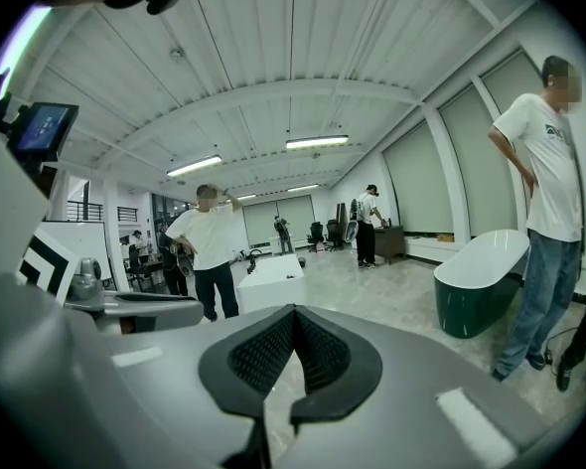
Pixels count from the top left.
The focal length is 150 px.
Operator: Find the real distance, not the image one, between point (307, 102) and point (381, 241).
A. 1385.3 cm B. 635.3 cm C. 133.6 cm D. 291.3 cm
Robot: D
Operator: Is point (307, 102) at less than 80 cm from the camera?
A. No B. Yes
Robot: A
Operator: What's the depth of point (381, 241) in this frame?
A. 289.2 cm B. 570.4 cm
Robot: A
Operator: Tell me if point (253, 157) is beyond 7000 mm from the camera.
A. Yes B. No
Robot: B
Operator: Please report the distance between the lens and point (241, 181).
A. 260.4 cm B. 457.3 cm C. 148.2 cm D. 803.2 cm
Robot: B
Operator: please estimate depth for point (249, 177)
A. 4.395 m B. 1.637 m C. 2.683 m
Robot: A
